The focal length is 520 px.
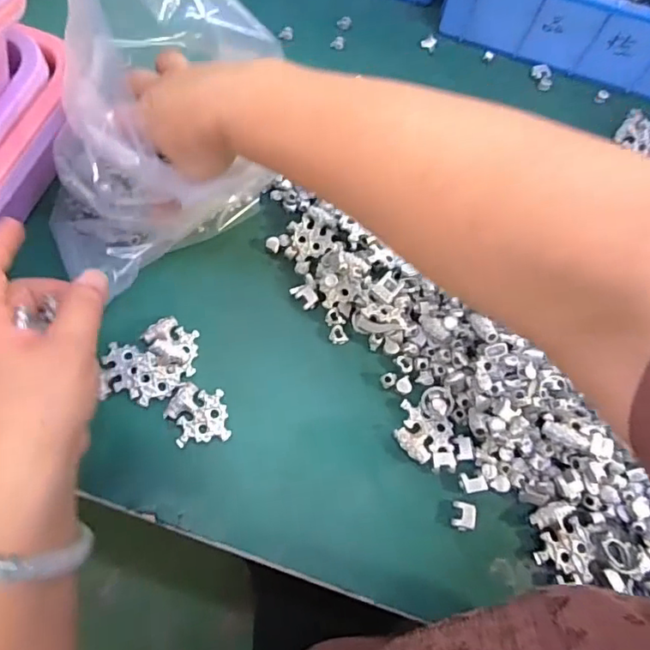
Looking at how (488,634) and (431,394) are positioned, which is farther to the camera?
(431,394)

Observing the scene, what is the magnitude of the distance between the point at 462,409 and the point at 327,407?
91 millimetres

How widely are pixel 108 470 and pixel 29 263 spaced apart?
0.151 meters

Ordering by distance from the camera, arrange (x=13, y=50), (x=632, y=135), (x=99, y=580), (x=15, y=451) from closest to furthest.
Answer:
(x=15, y=451) < (x=13, y=50) < (x=632, y=135) < (x=99, y=580)

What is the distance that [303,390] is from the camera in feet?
1.195

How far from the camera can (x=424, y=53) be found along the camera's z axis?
0.494 metres

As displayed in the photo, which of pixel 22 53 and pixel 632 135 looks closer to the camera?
pixel 22 53

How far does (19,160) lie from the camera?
30.3 cm

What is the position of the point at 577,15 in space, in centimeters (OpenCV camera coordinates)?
(21.8, -27.0, 43.8)

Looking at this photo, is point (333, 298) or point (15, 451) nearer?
point (15, 451)

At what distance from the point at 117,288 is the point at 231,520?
0.557 feet

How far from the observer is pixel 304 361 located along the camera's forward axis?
37.1 centimetres

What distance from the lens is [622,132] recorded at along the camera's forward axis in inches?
18.14

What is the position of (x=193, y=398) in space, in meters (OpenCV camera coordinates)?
(-0.090, 0.047, 0.349)

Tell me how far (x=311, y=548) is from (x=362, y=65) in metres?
0.431

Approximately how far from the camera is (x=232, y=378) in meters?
0.361

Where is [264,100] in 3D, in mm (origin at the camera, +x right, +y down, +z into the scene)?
(-31, -112, 245)

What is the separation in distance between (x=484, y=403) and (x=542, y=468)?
56 millimetres

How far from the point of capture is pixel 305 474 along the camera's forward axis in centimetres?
34.8

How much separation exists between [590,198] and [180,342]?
27.3cm

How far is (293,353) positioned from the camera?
0.372 metres

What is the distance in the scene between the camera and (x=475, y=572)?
1.124ft

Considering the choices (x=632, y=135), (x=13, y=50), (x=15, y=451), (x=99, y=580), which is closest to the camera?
(x=15, y=451)
